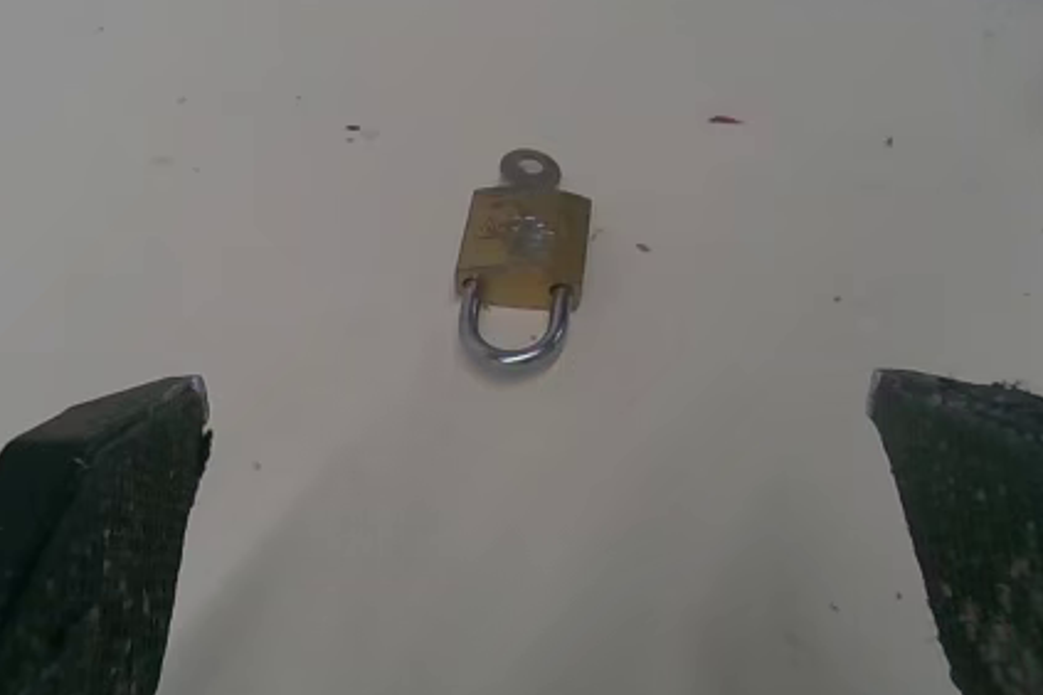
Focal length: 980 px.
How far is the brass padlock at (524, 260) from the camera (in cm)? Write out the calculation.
Physical span ≈ 2.3 cm
Edge pixels: (462, 248), (583, 272)
Span in pixels = sqrt((583 - 462)^2 + (272 - 248)^2) = 123 px
Distance = focal length * physical span / span in pixels = 980 * 2.3 / 123 = 18.3 cm
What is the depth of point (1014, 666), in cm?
7.7
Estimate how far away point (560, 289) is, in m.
0.177
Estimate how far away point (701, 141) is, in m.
0.205
